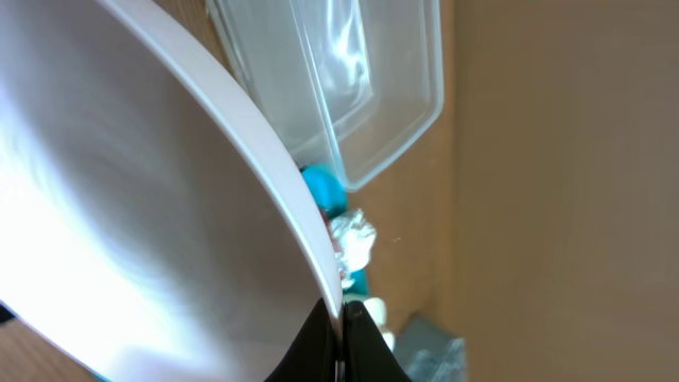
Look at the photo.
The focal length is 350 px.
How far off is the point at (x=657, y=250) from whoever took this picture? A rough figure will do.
Maybe 55 cm.
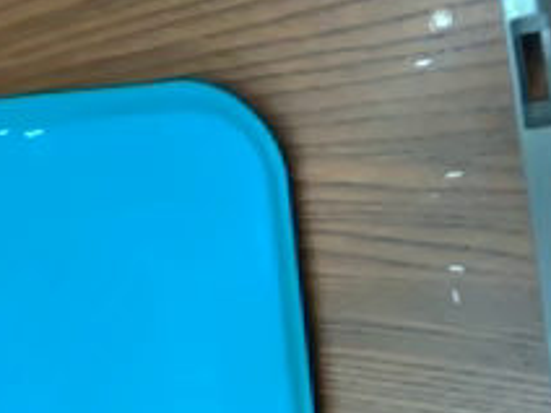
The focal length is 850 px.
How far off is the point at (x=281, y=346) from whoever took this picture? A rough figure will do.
Maybe 39 cm.
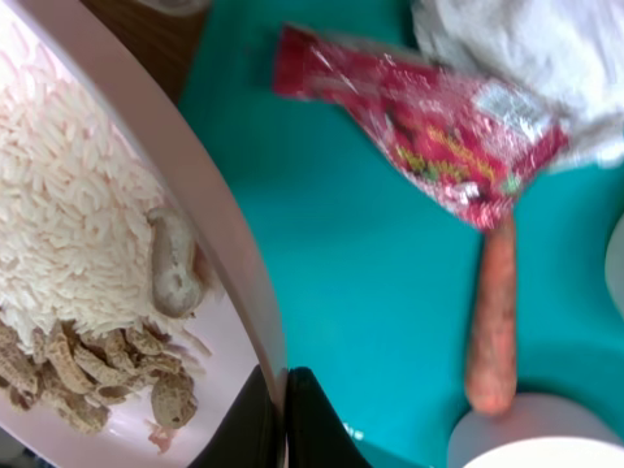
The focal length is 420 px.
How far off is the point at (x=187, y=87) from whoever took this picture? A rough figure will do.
Maybe 22 cm.
